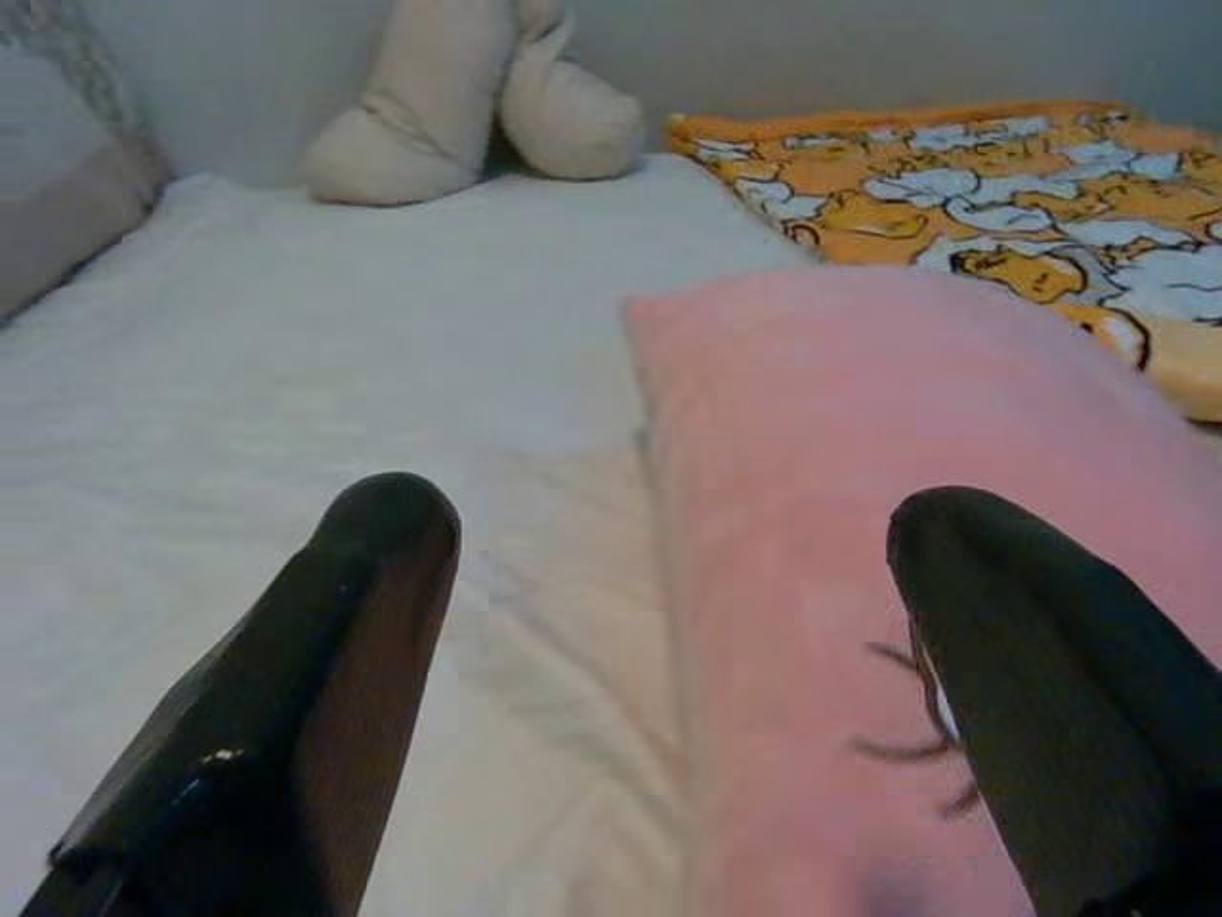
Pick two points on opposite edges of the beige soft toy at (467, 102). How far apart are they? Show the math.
True span: about 37.0 cm
Opposite edges: (358, 102), (636, 102)
Span in the image = 636 - 358 = 278 px
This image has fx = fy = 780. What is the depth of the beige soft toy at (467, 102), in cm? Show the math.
Distance from the camera = focal length * true span / span in the image = 780 * 37.0 / 278 = 103.8 cm
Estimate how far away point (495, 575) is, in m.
0.417
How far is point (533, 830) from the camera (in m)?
0.299
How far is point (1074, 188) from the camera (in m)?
0.942
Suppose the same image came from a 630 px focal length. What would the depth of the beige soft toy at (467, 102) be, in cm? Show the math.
Distance from the camera = focal length * true span / span in the image = 630 * 37.0 / 278 = 83.8 cm
